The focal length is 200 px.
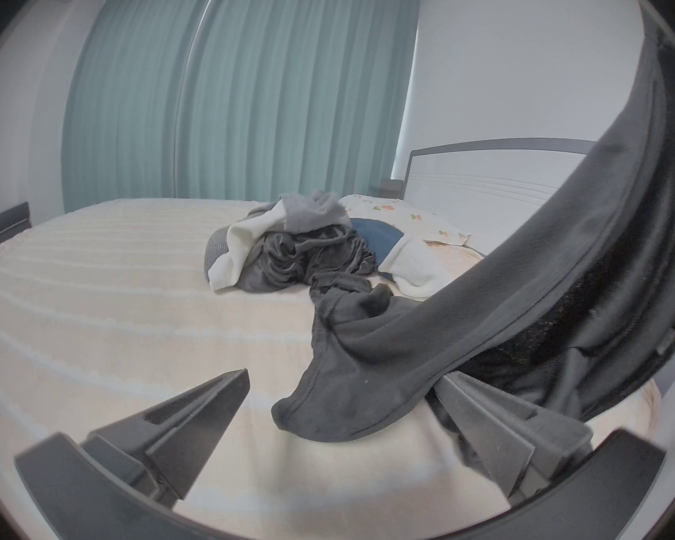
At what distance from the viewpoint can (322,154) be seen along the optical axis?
1380 millimetres

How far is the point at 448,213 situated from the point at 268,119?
133.4 cm

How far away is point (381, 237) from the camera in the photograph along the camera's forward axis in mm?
357

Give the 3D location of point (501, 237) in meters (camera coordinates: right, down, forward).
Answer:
(0.538, -0.108, 0.550)

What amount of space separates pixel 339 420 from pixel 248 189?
5.272ft

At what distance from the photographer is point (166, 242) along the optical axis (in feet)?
1.285

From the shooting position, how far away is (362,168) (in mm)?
1496

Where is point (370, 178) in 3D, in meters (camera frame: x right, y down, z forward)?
(0.261, -0.740, 1.547)

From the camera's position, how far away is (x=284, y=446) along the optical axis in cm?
11.1

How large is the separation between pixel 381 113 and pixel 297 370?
69.32 inches

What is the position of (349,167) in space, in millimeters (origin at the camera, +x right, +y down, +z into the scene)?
(94, -799, 1474)

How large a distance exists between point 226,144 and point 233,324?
156.4 cm

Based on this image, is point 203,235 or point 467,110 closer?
point 203,235

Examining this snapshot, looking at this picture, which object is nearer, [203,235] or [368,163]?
[203,235]

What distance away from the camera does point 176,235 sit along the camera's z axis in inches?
17.46

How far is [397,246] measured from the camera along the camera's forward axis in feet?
1.082

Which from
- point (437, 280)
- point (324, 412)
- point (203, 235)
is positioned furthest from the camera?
point (203, 235)

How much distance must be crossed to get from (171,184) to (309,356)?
1809mm

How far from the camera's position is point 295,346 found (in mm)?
204

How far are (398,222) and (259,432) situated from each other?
699 millimetres

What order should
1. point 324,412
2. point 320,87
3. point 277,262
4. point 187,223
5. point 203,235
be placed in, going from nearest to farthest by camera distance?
point 324,412, point 277,262, point 203,235, point 187,223, point 320,87

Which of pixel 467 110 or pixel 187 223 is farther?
pixel 467 110

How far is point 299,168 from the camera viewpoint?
139.8 centimetres
